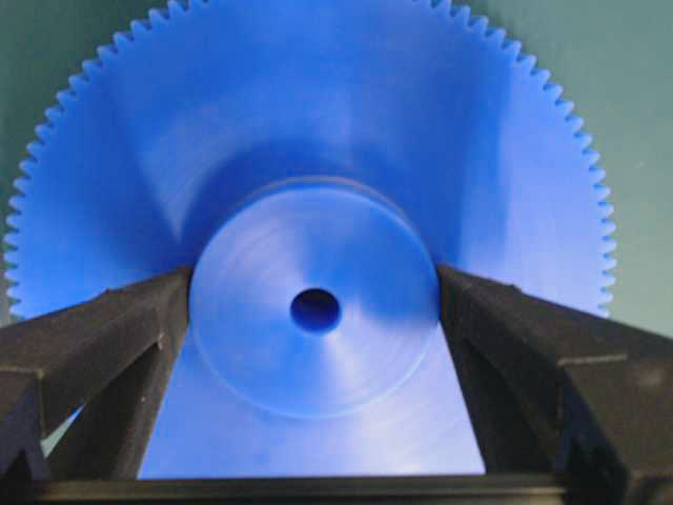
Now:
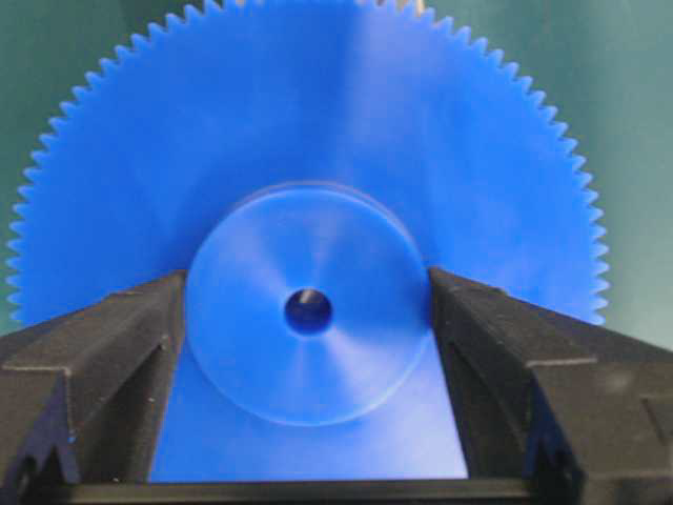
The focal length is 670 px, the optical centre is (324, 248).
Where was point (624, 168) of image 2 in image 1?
out of view
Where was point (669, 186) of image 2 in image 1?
out of view
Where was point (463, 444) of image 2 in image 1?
on the gripper
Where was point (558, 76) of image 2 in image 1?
out of view
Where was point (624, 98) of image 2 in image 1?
out of view
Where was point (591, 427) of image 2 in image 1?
on the gripper
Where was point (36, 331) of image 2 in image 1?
on the gripper
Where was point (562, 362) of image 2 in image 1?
on the gripper
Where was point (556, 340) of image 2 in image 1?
on the gripper
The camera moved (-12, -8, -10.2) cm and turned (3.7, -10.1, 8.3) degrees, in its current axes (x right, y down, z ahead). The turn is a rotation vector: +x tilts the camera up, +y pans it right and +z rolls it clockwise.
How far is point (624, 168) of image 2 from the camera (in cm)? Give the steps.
In image 1: out of view, so can't triangulate
Depth: about 25.8 cm
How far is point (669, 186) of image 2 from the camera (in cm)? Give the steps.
In image 1: out of view, so can't triangulate
Depth: about 25.9 cm
